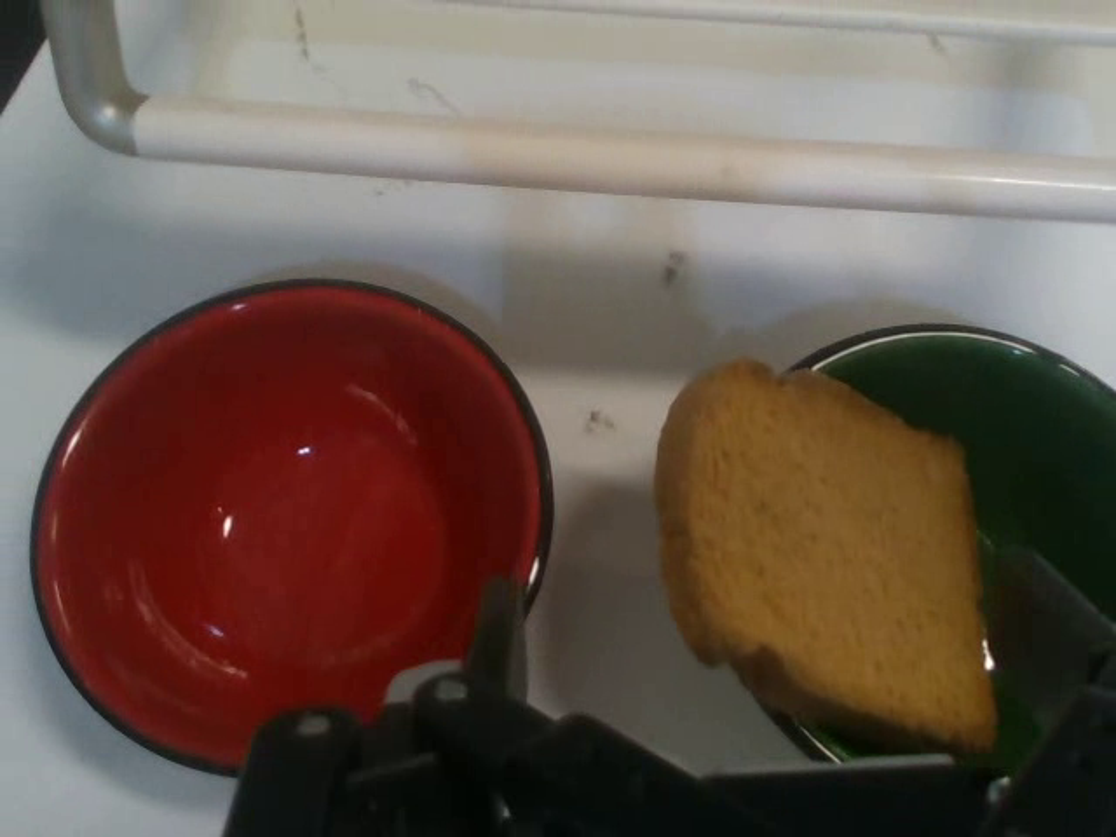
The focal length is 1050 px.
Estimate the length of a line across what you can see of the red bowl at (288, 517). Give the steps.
Real span ≈ 15.5 cm
Opposite edges: (52, 641), (511, 376)
Apparent span = √((511 − 52)² + (641 − 376)²) = 530 px
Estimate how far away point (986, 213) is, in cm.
29.8
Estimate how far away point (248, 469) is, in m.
0.37
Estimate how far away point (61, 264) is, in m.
0.42
